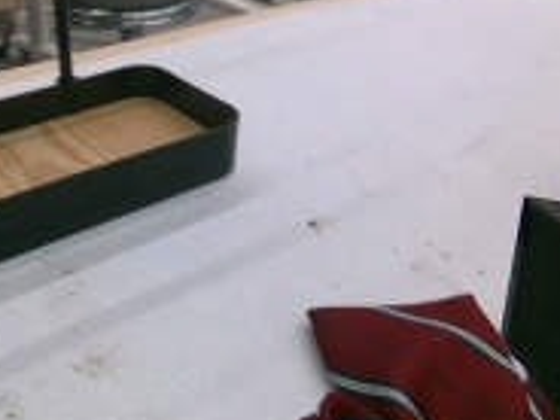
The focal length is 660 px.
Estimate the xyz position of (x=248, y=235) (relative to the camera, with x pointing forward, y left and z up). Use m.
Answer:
(0.305, 0.016, -0.012)

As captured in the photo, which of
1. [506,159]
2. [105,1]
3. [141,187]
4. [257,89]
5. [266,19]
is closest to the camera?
[141,187]

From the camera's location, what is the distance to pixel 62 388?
0.221 m

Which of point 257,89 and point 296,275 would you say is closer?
point 296,275

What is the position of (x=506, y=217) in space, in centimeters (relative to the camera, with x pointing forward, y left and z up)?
(33.5, -10.6, -0.3)

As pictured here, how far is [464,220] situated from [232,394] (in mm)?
155

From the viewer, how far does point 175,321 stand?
25.4 centimetres

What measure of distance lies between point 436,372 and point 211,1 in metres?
2.663

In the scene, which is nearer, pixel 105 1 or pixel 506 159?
pixel 506 159

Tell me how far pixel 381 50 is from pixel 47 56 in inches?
70.77

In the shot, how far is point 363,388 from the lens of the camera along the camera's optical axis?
22.1 centimetres

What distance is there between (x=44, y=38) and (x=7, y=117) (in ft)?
6.128

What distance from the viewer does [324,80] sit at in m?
0.463

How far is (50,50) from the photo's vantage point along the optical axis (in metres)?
2.069

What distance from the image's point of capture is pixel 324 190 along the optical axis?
344 millimetres

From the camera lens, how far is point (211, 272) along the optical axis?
0.922 ft

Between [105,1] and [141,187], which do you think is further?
[105,1]

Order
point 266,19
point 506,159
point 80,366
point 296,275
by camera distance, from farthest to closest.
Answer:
1. point 266,19
2. point 506,159
3. point 296,275
4. point 80,366

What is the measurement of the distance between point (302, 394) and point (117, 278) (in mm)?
93

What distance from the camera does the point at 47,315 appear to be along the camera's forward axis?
25.0cm

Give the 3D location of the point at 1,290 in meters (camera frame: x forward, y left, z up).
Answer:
(0.259, 0.114, -0.033)

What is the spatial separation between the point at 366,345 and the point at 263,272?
0.064 metres

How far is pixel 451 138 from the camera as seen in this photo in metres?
0.401
